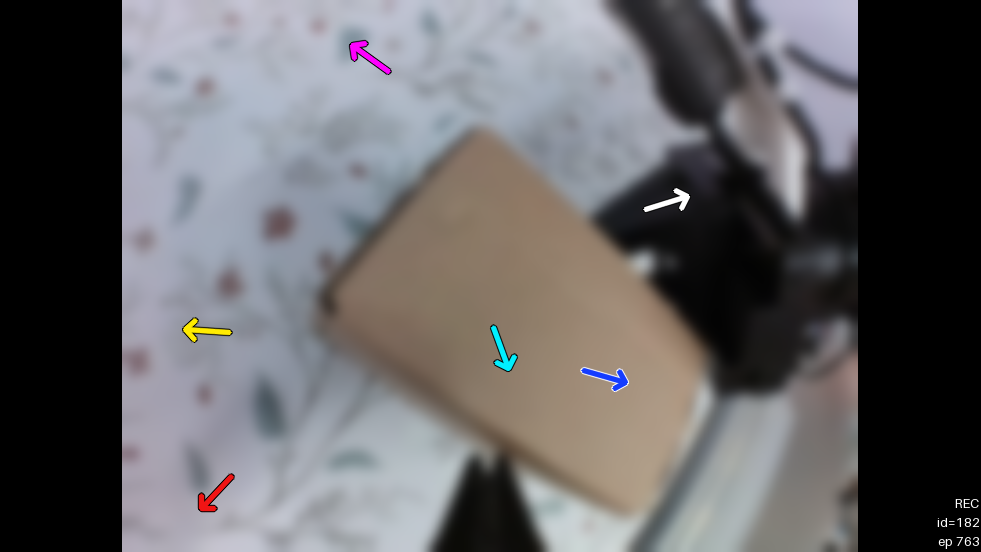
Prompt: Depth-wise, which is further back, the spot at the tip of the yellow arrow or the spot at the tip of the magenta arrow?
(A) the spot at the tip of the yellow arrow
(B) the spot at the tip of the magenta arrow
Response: (B)

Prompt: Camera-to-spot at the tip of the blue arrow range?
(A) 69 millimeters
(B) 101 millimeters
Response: (B)

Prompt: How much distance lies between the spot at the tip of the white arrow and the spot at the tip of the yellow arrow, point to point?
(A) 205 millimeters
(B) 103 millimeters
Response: (A)

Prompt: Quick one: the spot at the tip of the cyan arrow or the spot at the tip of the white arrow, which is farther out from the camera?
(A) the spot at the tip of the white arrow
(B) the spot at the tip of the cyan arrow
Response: (A)

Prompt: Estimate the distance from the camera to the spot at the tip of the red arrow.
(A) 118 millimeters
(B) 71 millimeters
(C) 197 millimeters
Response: (A)

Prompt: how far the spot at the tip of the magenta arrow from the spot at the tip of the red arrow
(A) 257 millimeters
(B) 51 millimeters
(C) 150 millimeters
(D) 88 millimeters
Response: (A)

